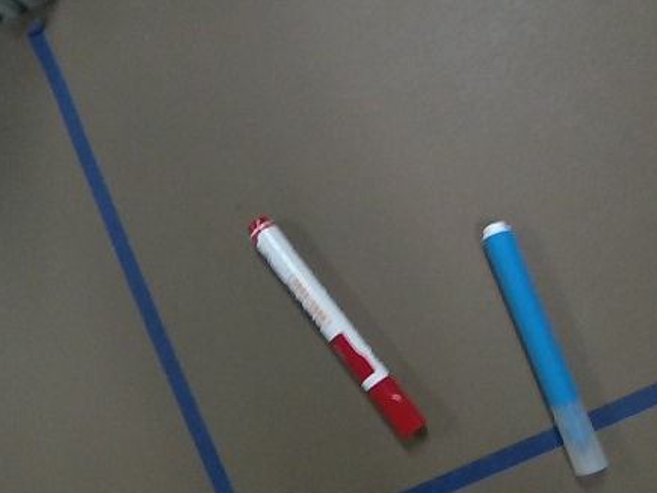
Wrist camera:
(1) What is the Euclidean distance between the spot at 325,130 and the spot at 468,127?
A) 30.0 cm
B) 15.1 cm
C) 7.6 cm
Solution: C) 7.6 cm
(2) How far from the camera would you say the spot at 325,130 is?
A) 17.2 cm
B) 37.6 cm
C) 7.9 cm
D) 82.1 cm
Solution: B) 37.6 cm
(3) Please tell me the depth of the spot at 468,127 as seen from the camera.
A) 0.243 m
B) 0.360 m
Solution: B) 0.360 m
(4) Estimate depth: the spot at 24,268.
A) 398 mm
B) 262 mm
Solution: A) 398 mm
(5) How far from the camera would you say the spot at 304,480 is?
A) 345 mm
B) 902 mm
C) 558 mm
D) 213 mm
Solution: A) 345 mm
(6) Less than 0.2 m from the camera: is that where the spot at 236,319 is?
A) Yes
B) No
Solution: B) No
